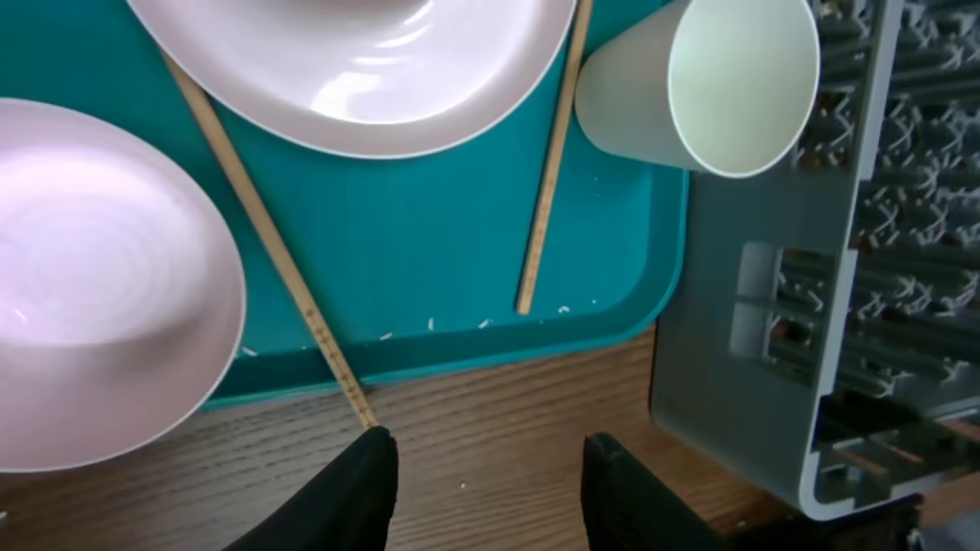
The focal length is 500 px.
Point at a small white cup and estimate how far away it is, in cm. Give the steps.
Pixel: (695, 94)
Opposite edges: (578, 88), (815, 88)
Size in the image = 815 − 578 = 237 px
Real size ≈ 10.1 cm
Distance = focal length × real size / size in the image = 500 × 10.1 / 237 = 21.3 cm
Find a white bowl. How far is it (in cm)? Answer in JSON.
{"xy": [124, 276], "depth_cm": 19.7}
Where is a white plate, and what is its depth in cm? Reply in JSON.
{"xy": [375, 78], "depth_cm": 21.6}
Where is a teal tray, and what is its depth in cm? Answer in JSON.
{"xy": [406, 230], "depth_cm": 24.0}
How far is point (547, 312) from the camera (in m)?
0.277
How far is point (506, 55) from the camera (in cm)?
23.1
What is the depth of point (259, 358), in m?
0.228
